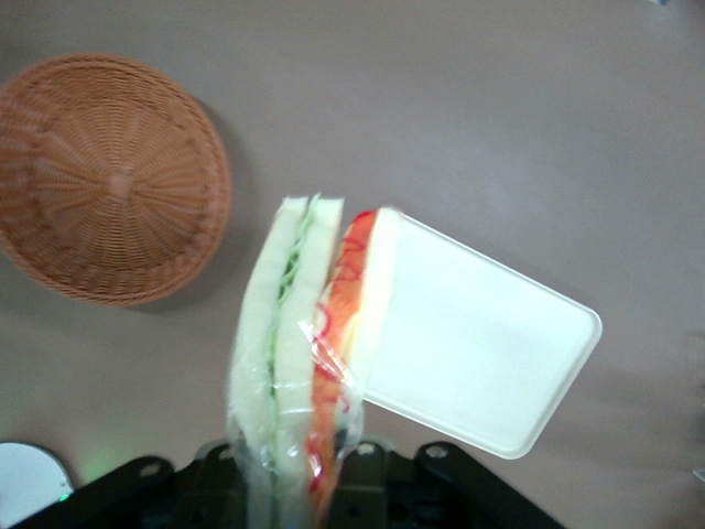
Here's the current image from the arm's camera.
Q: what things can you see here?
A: a basket, a wrapped sandwich, a white tray, a white round thing and a black gripper
Q: distance from camera to the sandwich located at (303, 353)? I need it in inches.
A: 4.4
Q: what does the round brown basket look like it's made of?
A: it looks like it's woven from wicker or something similar.
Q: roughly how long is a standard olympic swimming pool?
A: an olympic swimming pool is 50 metres long.
Q: What's the distance from my viewpoint to point (20, 279)? I need it in inches.
A: 22.4
Q: Find the depth of the basket located at (105, 176). I need it in inches.
A: 21.3
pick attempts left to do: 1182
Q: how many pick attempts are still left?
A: 1182 pick attempts
Q: Work out how far the tray located at (479, 336) is from the camera's viewpoint. I need it in inches.
A: 24.6
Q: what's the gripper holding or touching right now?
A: it seems to be holding a sandwich in clear wrap.
